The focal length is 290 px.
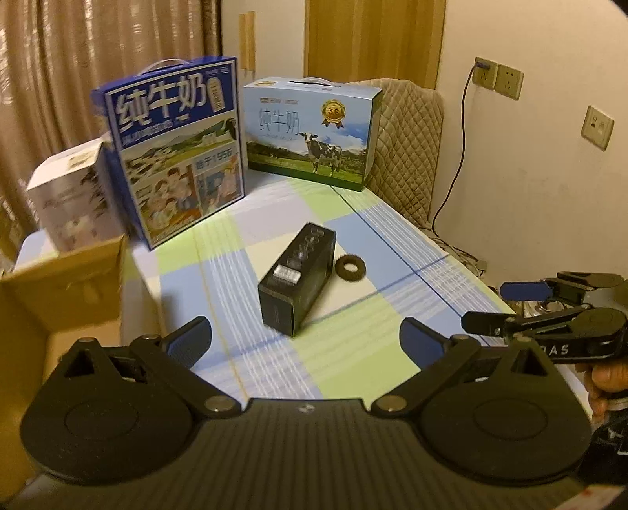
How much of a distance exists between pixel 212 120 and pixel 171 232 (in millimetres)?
205

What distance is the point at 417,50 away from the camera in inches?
27.68

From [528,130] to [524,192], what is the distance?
19.1cm

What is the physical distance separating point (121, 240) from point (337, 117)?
0.43 meters

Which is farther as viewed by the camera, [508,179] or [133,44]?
[133,44]

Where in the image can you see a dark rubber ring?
[350,267]

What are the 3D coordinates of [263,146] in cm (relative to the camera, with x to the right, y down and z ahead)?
(-9.6, -22.4, 61.7)

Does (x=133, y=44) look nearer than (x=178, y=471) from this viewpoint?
No

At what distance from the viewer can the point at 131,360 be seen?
0.247 feet

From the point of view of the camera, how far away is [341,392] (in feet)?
0.97

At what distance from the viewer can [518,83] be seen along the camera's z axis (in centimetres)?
56.1

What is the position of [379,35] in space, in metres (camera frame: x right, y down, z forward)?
(0.197, -0.574, 0.619)

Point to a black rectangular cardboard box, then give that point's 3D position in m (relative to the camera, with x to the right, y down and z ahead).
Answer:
(298, 275), at (-0.008, 0.030, 0.324)

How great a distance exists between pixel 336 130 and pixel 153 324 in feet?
1.51

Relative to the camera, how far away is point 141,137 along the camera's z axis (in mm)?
348

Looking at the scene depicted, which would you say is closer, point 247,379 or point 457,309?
point 247,379

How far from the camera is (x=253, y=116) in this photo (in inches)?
22.74

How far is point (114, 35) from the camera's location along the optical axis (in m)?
0.83

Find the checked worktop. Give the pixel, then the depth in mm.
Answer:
(353, 353), 335 mm

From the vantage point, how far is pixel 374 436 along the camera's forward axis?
0.161 feet
